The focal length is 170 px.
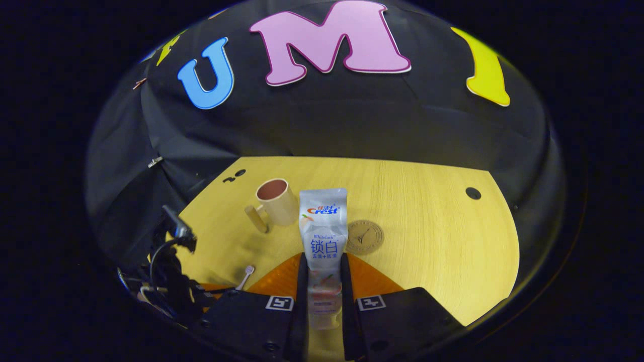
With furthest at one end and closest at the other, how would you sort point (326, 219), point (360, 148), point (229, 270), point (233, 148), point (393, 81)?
point (233, 148)
point (360, 148)
point (393, 81)
point (229, 270)
point (326, 219)

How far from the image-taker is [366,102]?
36.9 centimetres

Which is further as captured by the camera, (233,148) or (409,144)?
(233,148)

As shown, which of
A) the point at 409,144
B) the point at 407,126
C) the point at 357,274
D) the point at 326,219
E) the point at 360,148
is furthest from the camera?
the point at 360,148

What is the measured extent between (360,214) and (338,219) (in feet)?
0.770

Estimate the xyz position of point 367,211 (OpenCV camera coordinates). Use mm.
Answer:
(100, 66, 352)

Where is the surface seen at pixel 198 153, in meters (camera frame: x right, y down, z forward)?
(-0.654, -0.195, 0.657)

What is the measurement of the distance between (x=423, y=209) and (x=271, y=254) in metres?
0.351

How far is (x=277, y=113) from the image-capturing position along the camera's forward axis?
466mm

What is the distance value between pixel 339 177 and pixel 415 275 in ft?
1.182

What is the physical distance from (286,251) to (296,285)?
0.233 meters

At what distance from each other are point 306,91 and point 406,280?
0.540 metres

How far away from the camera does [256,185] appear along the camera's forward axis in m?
0.531

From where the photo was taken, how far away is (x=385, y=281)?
86 millimetres

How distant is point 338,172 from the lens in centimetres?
50.4

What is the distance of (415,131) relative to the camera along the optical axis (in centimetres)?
39.3

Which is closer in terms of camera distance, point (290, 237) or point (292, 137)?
point (290, 237)

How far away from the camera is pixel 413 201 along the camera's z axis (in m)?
0.344

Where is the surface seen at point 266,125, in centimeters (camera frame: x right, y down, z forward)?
(-20.0, -24.3, 51.9)

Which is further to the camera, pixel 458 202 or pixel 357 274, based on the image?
pixel 458 202

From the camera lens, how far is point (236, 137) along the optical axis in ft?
1.927

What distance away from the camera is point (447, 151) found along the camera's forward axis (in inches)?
15.57

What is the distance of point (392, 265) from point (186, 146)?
1.014 metres
